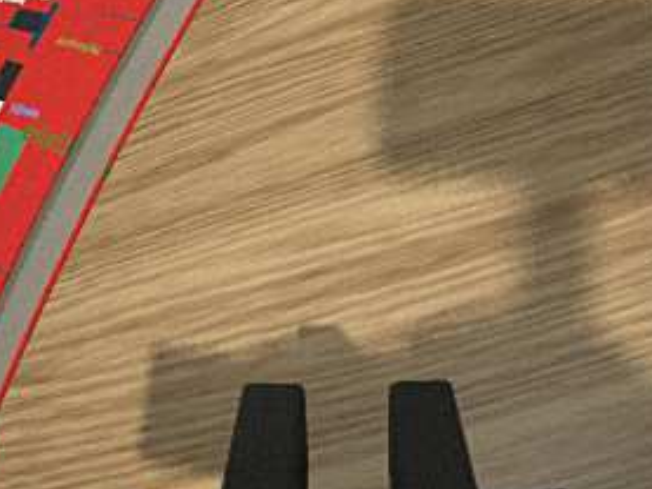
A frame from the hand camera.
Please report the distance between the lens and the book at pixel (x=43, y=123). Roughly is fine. about 7 inches
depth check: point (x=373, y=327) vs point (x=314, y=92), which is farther point (x=314, y=92)
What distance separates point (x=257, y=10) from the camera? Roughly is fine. about 7 inches
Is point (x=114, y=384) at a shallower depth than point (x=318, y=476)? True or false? false
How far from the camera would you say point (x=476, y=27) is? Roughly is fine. about 6 inches
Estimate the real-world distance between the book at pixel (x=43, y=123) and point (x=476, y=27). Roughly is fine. about 4 inches
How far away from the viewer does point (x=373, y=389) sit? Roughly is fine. about 6 inches
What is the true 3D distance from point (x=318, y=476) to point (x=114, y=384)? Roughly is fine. about 2 inches
